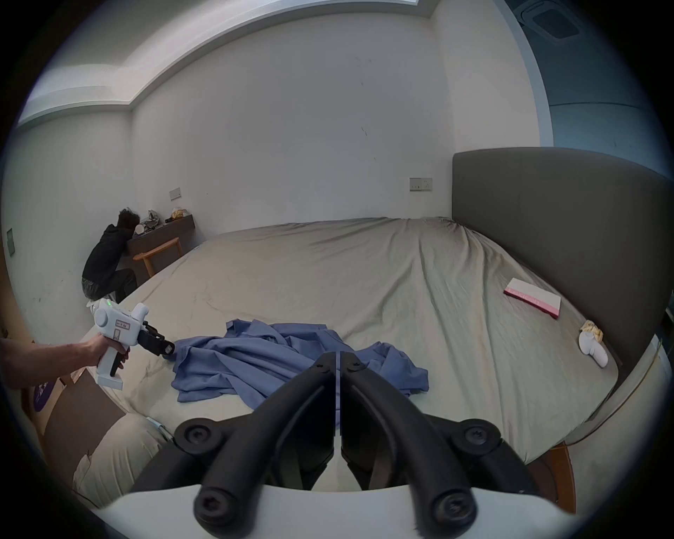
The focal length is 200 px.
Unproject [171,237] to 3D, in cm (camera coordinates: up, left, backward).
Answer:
(27.0, 140.0, -128.4)

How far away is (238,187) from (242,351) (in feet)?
4.804

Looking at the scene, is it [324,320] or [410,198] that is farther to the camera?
[410,198]

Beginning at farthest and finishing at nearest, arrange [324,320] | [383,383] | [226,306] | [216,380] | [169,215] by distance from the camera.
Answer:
[169,215] → [226,306] → [324,320] → [216,380] → [383,383]

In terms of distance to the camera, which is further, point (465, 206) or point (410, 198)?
point (410, 198)

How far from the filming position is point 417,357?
0.358m

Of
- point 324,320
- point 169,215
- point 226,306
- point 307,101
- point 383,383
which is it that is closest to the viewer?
point 383,383

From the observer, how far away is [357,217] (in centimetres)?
144.7

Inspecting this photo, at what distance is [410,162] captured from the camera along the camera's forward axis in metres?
1.229

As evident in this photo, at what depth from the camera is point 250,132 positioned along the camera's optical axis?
1192mm

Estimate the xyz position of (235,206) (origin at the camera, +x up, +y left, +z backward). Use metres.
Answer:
(0.525, 0.848, -1.474)

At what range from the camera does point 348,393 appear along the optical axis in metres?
0.078

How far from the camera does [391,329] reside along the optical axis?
442 mm

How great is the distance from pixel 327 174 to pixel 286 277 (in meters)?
0.934

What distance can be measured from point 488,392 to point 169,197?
2.480 meters

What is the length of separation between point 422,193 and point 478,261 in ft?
2.722

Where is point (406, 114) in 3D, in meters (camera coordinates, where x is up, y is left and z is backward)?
(1.091, -0.487, -1.069)

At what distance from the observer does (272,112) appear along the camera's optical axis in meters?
1.122

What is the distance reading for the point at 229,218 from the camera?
1.521m

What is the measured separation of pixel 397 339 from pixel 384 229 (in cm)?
85.0

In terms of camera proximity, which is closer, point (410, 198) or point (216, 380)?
point (216, 380)

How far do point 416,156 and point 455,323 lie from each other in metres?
1.248

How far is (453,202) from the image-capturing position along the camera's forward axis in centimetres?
124.6
